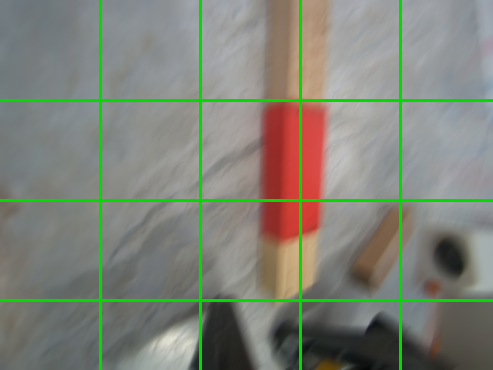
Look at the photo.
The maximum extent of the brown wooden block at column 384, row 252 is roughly 7.7 centimeters.
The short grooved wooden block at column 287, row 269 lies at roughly 10.0 centimeters from the camera.
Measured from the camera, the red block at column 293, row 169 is 9.2 centimeters away.
